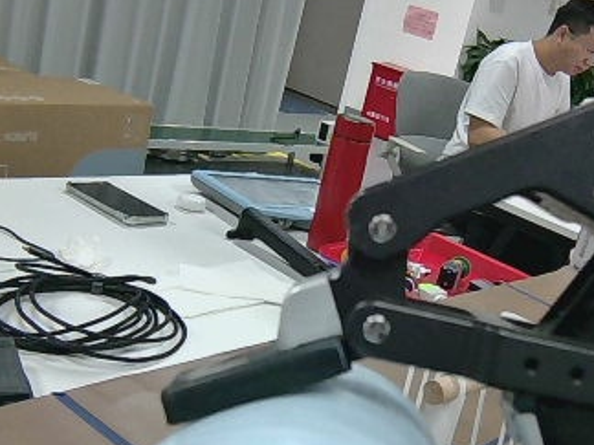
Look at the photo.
Need depth of the point at (77, 367) from the camera.
(A) 0.87 m (B) 1.44 m
(A)
What's the camera depth reading for the point at (101, 152)?
(A) 0.84 m (B) 1.31 m (C) 3.20 m (D) 2.05 m
(C)
which one is more distant the point at (510, 345) or the point at (158, 189)
(A) the point at (510, 345) (B) the point at (158, 189)
(B)
